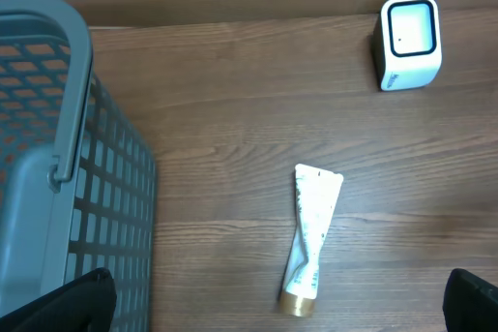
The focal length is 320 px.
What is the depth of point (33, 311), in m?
0.069
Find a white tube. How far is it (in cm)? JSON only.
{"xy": [318, 182], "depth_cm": 47.1}
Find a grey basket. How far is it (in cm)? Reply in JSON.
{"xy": [61, 170], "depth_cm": 22.7}
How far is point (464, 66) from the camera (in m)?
0.547
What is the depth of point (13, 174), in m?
0.493
